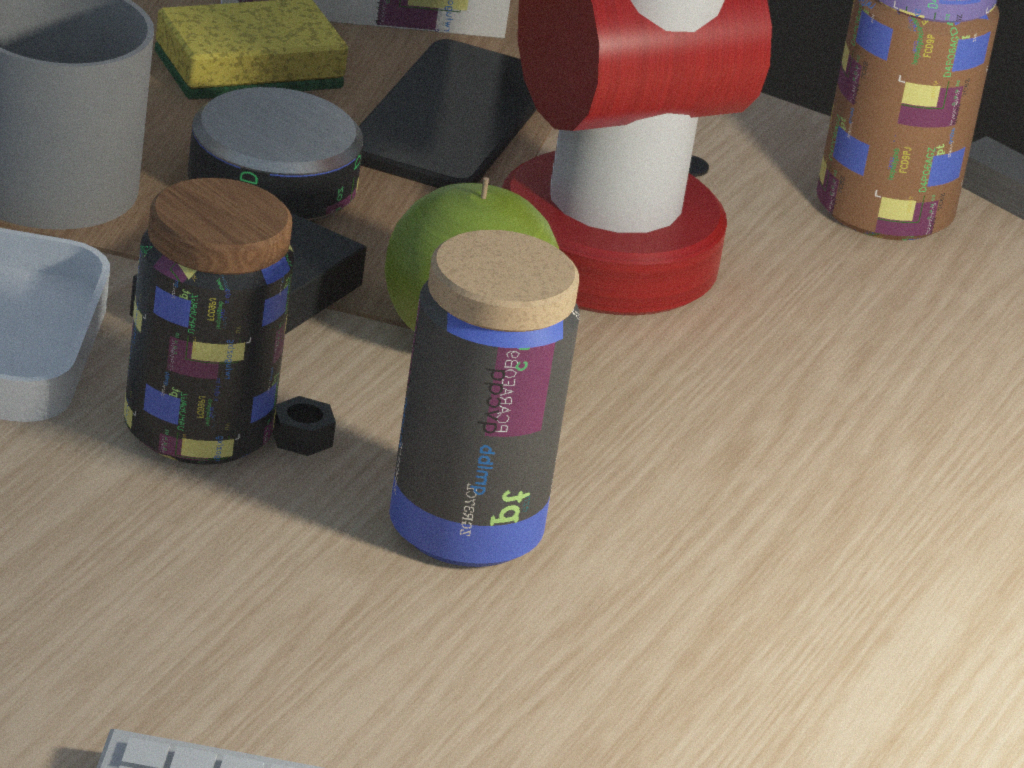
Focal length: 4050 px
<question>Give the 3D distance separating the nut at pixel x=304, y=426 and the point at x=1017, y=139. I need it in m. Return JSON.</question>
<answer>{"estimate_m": 0.81}</answer>
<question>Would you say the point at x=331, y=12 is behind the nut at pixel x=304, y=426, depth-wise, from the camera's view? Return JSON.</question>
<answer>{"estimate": true}</answer>
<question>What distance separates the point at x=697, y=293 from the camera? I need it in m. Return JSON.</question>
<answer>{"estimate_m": 1.97}</answer>
